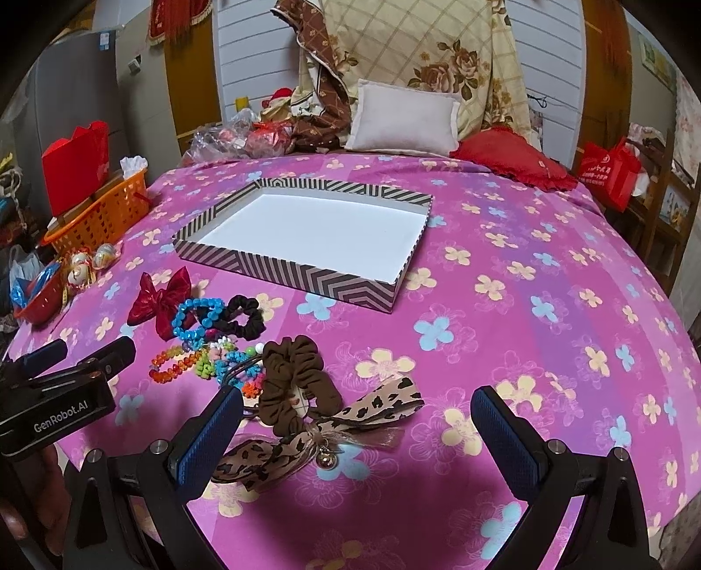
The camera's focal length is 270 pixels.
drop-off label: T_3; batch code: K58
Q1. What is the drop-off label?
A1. T_3

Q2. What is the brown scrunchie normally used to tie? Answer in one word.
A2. Hair

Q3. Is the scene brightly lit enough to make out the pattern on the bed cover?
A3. Yes, it is well lit

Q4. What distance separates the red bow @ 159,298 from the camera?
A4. 0.254 meters

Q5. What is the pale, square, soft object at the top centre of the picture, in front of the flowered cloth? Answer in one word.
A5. Pillow

